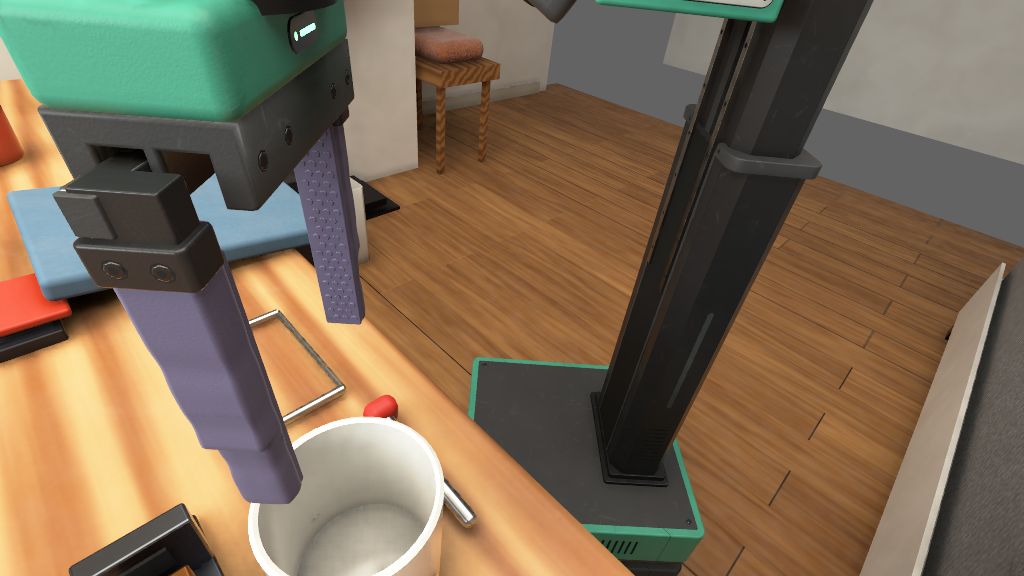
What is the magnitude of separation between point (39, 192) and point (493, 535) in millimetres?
582

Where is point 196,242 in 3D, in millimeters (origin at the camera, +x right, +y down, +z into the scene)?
(-65, -9, 99)

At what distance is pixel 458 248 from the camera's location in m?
1.91

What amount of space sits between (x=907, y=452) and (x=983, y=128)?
3750 millimetres

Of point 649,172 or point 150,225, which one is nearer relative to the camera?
point 150,225

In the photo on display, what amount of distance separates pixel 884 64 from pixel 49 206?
503.8 centimetres

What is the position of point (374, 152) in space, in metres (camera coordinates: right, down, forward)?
(-0.642, -0.633, 2.239)

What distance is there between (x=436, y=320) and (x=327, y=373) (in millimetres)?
1170

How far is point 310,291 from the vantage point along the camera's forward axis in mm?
487

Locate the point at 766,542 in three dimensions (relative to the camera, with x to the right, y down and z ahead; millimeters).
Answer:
(575, 575, 1083)

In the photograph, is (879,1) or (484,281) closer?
(484,281)

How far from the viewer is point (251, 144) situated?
10.1 cm

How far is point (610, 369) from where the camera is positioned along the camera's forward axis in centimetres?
94.9

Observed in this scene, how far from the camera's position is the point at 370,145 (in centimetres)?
220.6

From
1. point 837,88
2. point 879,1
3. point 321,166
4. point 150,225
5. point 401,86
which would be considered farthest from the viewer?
point 837,88

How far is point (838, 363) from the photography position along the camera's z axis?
5.189 feet

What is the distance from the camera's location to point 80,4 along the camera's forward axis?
0.08 m

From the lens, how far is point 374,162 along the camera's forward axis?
7.434 ft

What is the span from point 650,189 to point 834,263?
902 millimetres

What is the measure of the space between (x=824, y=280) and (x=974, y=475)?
125.4 cm

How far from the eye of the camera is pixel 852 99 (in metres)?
4.01

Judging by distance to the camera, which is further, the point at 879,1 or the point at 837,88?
the point at 837,88

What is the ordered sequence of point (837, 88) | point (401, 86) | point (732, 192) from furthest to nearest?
point (837, 88) → point (401, 86) → point (732, 192)
